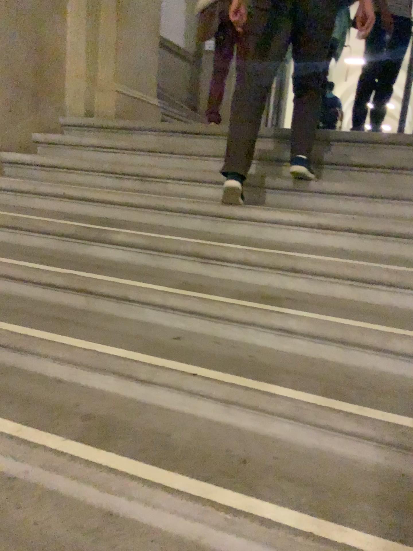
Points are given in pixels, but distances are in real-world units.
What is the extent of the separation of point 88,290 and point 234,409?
0.85 m

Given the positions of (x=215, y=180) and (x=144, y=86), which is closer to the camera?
(x=215, y=180)

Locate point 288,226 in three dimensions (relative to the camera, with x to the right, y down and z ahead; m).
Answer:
(0.39, -0.21, 2.17)

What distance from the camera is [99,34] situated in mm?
3572

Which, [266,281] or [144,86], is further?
[144,86]

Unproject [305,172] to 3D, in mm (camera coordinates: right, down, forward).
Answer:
(518, -505, 2357)

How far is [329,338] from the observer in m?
1.59

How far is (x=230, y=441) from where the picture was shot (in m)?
1.33

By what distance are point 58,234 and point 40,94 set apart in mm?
1580

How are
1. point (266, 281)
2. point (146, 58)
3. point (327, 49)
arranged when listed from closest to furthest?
point (266, 281) < point (327, 49) < point (146, 58)

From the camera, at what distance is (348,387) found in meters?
1.39

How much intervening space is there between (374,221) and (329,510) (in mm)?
1358

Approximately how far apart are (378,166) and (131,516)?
209 centimetres

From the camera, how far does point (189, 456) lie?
125cm

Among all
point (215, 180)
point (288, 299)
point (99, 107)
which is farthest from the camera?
point (99, 107)

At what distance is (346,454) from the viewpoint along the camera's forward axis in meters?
1.30

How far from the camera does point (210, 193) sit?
8.11 ft

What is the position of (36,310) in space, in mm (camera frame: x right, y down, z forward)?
(-688, 165, 1846)

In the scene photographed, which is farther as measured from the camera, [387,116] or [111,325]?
[387,116]

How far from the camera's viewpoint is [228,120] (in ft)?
7.00

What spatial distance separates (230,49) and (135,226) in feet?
6.76

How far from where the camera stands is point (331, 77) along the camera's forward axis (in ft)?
11.8

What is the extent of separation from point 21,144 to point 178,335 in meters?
2.15
